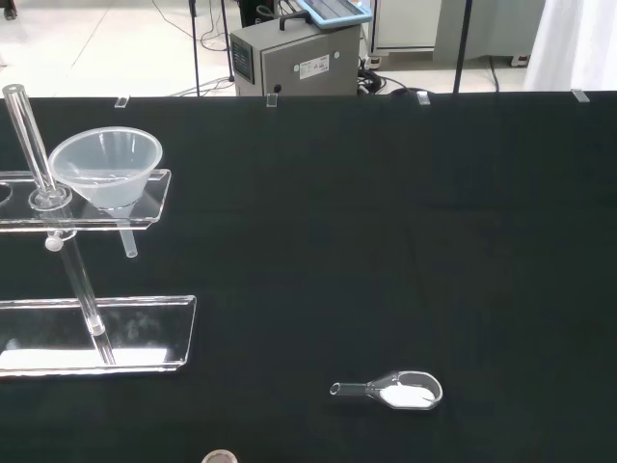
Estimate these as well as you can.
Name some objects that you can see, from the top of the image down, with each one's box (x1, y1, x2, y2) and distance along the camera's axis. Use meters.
white curtain: [524, 0, 617, 91]; 1.577 m
gray metal box: [230, 19, 361, 96]; 1.828 m
clear acrylic funnel stand: [0, 85, 197, 376]; 0.519 m
white plastic funnel: [49, 127, 162, 209]; 0.521 m
clear glass scoop: [330, 371, 443, 410]; 0.574 m

